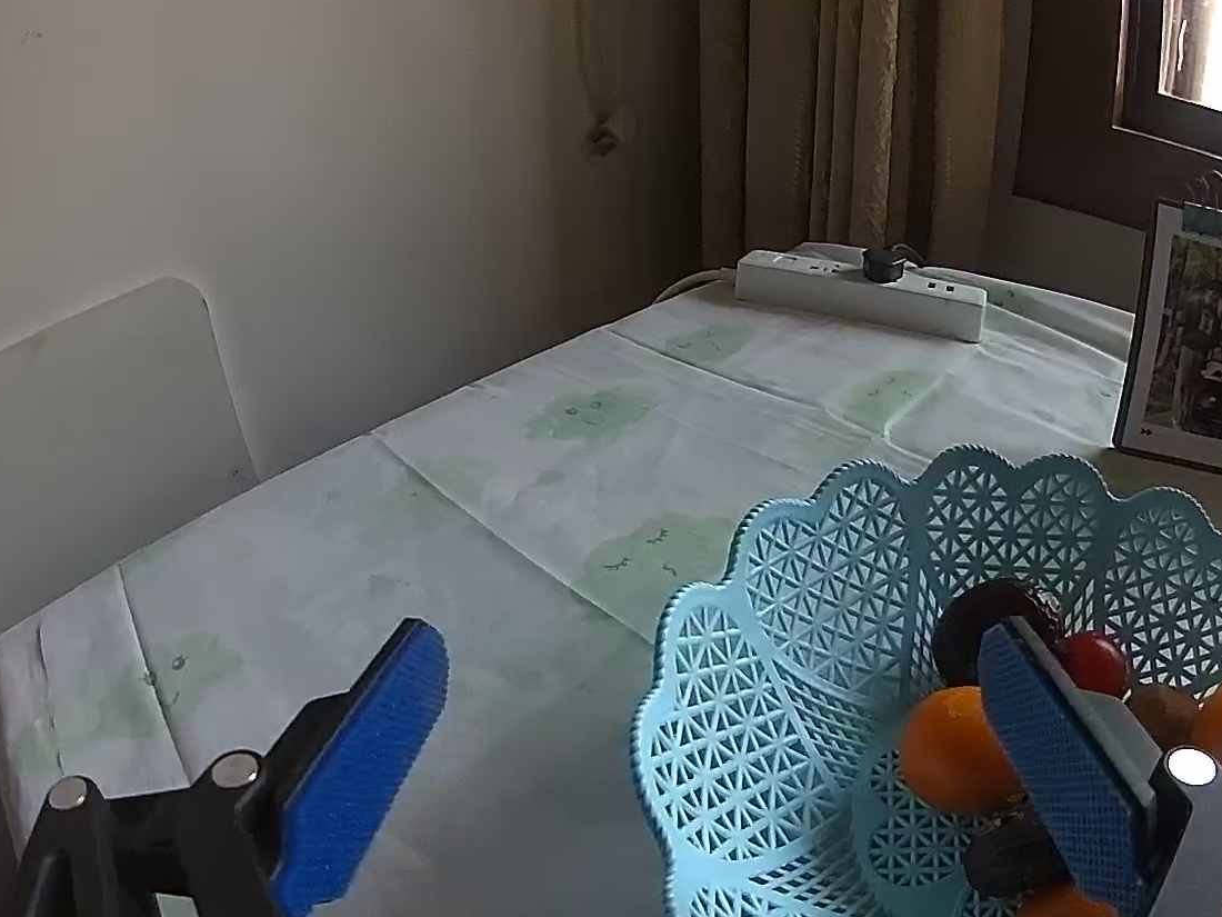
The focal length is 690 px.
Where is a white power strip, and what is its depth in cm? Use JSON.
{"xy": [772, 278], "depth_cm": 49.9}
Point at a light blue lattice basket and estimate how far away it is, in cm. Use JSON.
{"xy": [822, 905], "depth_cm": 13.6}
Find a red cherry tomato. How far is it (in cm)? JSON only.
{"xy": [1093, 659], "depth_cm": 18.2}
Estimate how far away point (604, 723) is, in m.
0.193
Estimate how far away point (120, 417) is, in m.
0.412
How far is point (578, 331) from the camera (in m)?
0.816
